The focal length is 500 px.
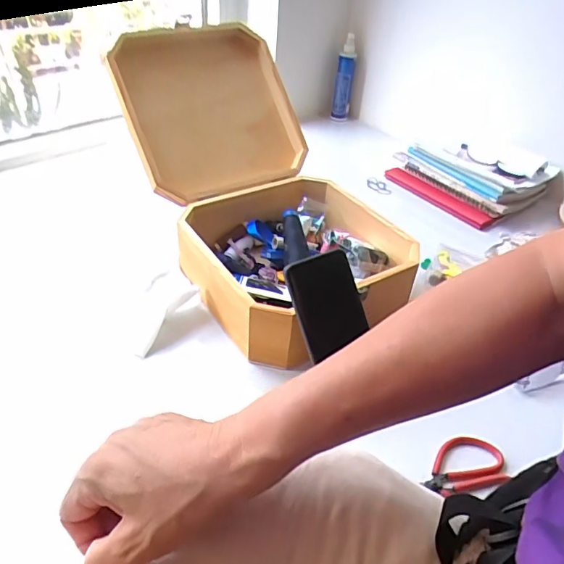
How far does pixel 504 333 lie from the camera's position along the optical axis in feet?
0.933

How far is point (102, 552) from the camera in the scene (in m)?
0.268

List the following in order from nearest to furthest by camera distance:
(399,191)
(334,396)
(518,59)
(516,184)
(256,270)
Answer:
(334,396) → (518,59) → (256,270) → (516,184) → (399,191)

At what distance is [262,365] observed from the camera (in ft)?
1.813

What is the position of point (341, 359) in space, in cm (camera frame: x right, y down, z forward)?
(3.5, 4.6, 29.2)

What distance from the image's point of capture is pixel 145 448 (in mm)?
283

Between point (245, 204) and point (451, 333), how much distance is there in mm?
475

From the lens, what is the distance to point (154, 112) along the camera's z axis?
2.403 ft

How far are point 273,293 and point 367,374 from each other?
0.321 m

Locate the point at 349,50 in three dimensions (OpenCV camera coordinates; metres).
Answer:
(0.143, -0.487, 1.044)

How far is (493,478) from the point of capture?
17.96 inches

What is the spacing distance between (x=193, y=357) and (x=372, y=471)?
0.878 feet

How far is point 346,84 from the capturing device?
113.9 cm

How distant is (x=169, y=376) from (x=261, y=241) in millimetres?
245

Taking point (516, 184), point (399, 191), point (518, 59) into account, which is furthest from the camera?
point (399, 191)

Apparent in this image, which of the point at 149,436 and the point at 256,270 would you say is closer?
the point at 149,436

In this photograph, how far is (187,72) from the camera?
68.6 centimetres

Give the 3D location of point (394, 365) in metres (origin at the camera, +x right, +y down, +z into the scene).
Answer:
(0.064, 0.047, 0.282)

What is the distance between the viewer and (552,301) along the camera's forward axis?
0.282 meters

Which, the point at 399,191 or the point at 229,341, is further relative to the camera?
the point at 399,191

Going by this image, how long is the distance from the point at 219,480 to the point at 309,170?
117.3 cm

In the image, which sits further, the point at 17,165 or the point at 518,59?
the point at 17,165

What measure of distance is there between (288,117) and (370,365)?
1.818 ft
